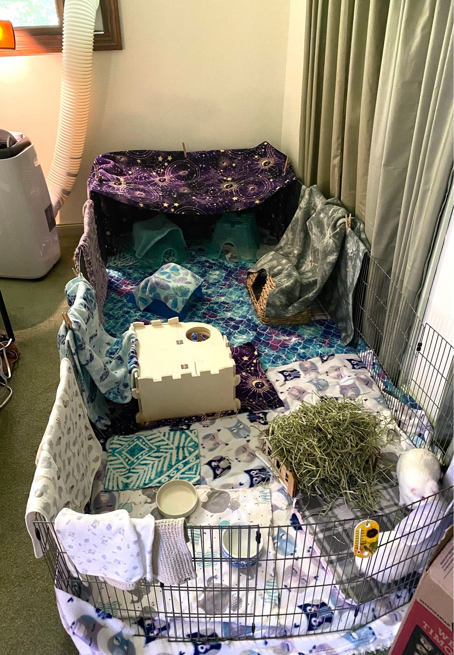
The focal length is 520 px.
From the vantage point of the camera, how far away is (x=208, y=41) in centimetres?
331

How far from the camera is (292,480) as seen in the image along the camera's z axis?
5.90ft

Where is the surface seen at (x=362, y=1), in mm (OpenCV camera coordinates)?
(571, -1371, 2199)

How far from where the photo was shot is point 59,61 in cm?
324

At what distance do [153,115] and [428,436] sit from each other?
2691 mm

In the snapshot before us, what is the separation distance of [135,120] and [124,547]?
2.97 meters

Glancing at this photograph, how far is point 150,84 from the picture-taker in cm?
340

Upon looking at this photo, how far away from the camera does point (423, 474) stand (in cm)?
169

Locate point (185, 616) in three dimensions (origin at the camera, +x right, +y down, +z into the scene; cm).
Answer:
(-12, 85, 153)

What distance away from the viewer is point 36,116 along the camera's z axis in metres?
3.40

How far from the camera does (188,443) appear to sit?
6.84ft

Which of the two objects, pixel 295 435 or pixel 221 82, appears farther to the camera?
pixel 221 82

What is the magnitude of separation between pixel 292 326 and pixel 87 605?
5.46 ft

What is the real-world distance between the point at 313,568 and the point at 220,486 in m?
0.44

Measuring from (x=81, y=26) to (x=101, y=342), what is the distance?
75.5 inches

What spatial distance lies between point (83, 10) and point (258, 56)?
111cm

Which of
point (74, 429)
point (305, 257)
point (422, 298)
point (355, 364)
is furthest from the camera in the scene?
point (305, 257)

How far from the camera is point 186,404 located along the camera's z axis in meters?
2.17

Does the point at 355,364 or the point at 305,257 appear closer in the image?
the point at 355,364

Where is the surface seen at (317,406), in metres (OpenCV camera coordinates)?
(0.34, 0.30, 1.98)

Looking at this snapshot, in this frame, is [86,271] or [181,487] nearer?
[181,487]

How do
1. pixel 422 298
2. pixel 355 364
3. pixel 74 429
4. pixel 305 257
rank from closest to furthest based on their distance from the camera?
1. pixel 74 429
2. pixel 422 298
3. pixel 355 364
4. pixel 305 257

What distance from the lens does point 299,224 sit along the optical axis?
9.70 feet
